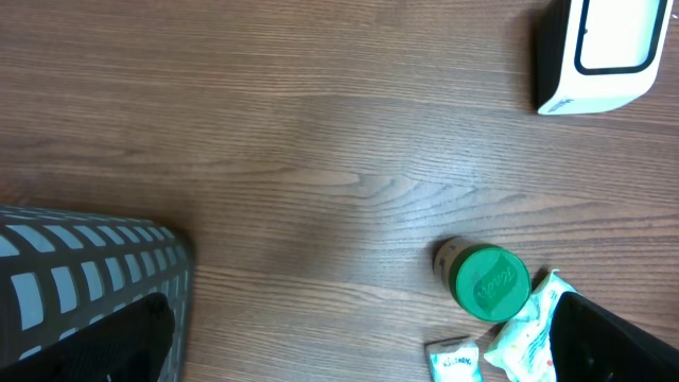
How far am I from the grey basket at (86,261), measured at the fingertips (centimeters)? Distance is 18.2 cm.
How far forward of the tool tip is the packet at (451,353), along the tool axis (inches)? 6.8 in ahead.
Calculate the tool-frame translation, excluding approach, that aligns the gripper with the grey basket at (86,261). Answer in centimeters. It's 14.9 cm to the left and 5.3 cm down.
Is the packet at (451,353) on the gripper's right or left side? For the packet at (451,353), it's right.
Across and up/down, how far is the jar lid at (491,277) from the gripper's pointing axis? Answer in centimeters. The in-plane displacement from the gripper axis to the jar lid at (491,277) amounts to 13.1 cm to the right and 12.5 cm down.
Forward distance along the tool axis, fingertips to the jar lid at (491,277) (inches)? Still 6.4 in.
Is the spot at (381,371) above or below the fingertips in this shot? In the shot, the spot at (381,371) is below the fingertips.
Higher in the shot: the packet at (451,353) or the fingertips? The fingertips are higher in the shot.
